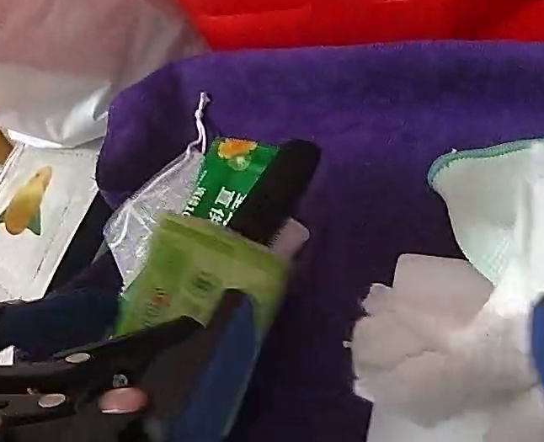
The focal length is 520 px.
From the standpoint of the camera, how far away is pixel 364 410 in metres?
0.181

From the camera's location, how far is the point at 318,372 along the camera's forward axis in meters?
0.198

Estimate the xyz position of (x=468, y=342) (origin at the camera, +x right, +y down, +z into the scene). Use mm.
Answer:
(50, 32, 125)

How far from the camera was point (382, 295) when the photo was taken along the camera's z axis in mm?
157

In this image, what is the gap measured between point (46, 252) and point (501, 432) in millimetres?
326

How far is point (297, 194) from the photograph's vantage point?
24.8 cm

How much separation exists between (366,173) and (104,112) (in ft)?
0.652

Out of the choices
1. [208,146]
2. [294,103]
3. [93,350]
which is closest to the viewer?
[93,350]

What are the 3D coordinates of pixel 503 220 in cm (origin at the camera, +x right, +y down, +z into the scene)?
(7.0, 0.1, 14.7)

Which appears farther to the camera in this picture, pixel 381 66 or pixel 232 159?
pixel 232 159

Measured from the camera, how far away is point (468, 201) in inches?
6.50

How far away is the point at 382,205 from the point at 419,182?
1.9 centimetres

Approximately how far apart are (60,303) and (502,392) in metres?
0.180

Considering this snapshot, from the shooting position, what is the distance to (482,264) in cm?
14.6

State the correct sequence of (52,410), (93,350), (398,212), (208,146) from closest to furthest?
(52,410) < (93,350) < (398,212) < (208,146)

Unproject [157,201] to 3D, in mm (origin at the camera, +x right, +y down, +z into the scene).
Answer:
(-62, -9, 274)

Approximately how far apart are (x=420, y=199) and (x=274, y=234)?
0.068 m

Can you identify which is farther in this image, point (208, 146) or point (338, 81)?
point (208, 146)

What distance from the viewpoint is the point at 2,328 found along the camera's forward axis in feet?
0.633

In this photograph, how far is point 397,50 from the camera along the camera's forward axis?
0.715 ft

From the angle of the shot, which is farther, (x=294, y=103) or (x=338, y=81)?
(x=294, y=103)

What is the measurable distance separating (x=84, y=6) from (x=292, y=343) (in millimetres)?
243

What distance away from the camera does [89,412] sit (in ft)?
0.268
